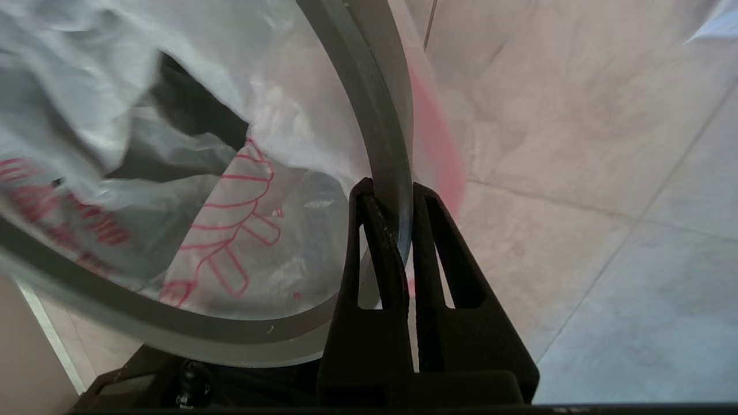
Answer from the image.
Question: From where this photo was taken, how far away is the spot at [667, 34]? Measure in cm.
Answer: ~33.6 centimetres

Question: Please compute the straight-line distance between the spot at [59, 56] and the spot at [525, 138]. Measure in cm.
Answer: ~40.2 centimetres

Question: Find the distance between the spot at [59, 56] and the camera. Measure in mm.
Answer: ~165 millimetres

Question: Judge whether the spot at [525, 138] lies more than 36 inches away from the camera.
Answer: Nope

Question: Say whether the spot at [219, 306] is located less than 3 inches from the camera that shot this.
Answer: Nope

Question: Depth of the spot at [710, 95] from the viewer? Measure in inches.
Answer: ~14.2 inches

